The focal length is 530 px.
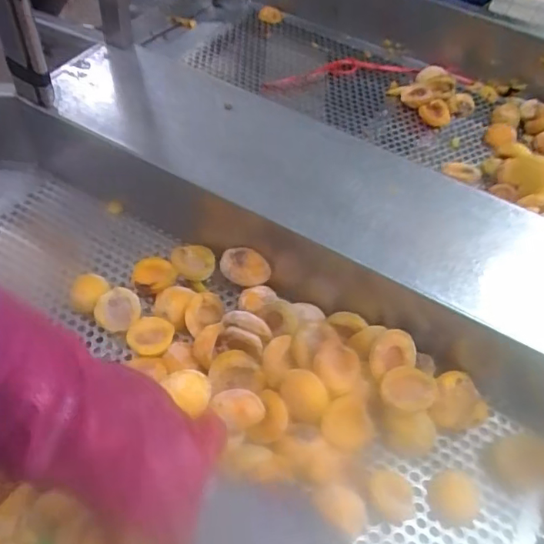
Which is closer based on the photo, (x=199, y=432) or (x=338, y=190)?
(x=199, y=432)

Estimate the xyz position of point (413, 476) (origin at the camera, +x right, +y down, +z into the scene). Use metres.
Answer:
(0.154, 0.224, 0.592)

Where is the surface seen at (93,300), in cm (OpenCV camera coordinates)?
(-22.5, 3.6, 66.0)

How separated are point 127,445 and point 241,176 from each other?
40.1cm

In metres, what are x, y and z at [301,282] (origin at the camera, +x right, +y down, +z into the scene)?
(0.039, 0.014, 0.713)

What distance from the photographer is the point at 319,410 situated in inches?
23.22

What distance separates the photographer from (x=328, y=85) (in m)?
1.048

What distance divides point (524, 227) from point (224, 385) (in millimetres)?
414

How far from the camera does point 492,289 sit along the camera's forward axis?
0.613 meters

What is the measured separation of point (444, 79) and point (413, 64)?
0.095 metres

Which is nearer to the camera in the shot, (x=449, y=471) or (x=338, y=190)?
(x=449, y=471)

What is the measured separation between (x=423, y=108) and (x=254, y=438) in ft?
2.312

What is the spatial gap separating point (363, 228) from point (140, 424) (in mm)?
366

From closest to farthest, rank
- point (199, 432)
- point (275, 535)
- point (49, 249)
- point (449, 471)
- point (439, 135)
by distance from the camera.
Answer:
point (199, 432), point (275, 535), point (449, 471), point (49, 249), point (439, 135)

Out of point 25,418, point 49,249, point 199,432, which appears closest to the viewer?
point 25,418

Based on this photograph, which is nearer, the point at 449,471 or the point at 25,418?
the point at 25,418

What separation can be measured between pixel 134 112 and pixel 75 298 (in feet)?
0.922

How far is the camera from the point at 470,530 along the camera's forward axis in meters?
0.574

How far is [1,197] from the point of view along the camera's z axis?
770mm

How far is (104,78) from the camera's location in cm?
78.8

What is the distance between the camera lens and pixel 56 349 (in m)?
0.376

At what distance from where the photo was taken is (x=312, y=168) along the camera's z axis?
682 millimetres

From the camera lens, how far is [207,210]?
2.410 feet
